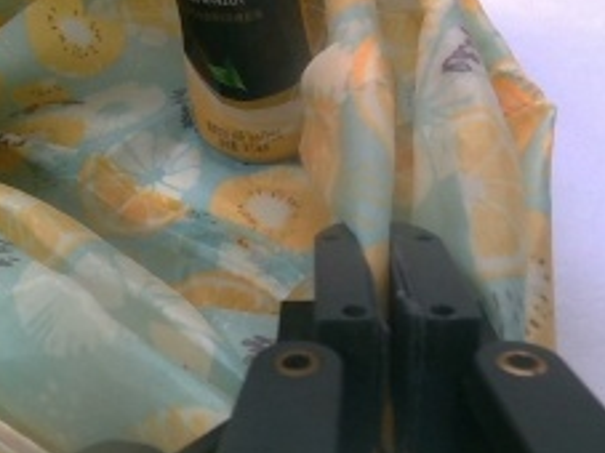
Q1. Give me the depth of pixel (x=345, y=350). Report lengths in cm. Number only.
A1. 7.9

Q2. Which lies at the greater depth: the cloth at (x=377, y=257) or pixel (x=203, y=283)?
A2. pixel (x=203, y=283)

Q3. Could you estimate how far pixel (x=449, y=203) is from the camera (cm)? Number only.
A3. 10.9

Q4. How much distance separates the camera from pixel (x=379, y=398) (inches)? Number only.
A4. 3.2

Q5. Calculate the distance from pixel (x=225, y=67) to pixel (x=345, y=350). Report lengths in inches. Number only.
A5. 5.8

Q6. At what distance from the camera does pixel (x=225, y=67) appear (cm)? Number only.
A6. 20.2

